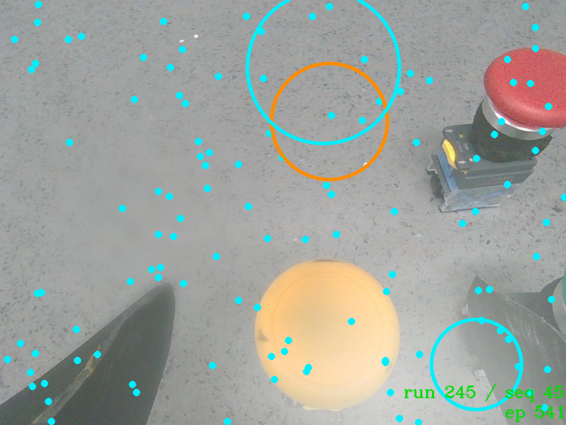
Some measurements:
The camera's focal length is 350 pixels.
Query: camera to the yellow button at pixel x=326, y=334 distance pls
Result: 3.5 in
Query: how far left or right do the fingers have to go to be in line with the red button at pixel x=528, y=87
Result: Right: 3.2 in
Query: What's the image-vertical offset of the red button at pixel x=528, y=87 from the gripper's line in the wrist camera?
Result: Up: 1.7 in
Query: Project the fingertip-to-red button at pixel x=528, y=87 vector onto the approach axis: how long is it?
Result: 2.2 in
